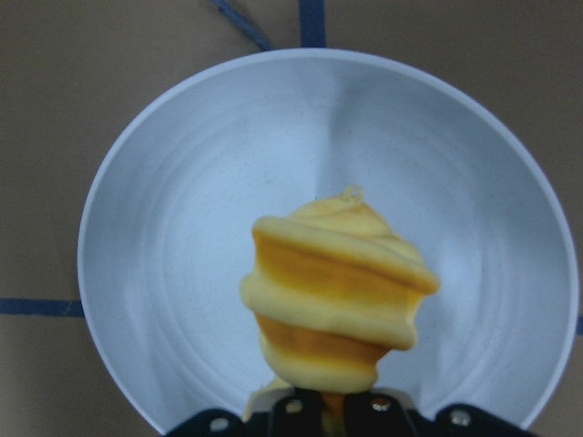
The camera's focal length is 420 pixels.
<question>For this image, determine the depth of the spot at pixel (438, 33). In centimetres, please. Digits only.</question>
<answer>15.8</answer>
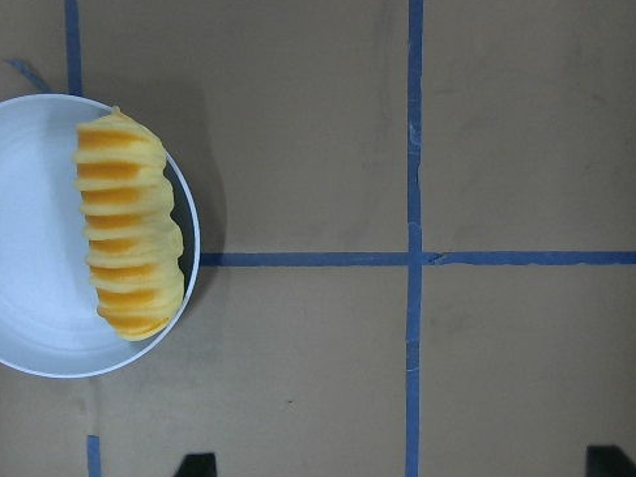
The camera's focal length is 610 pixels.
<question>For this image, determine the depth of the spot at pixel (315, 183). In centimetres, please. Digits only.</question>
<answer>44.5</answer>
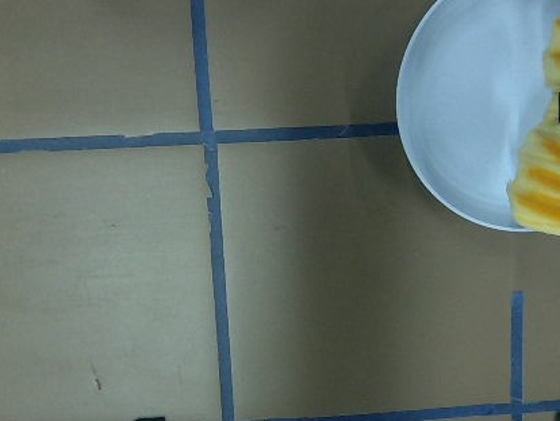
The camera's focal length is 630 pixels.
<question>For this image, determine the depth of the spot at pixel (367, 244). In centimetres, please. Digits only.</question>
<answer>50.0</answer>
